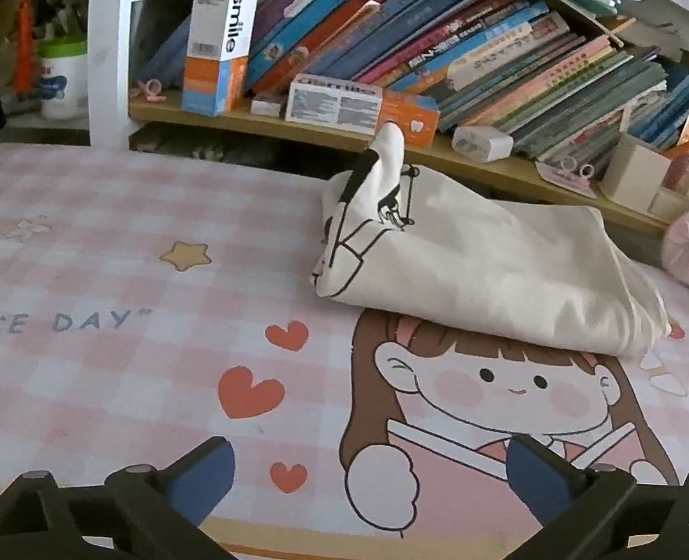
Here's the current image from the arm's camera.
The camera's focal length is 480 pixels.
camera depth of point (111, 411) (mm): 206
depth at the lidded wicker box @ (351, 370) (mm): No lidded wicker box in view
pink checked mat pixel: (71, 283)
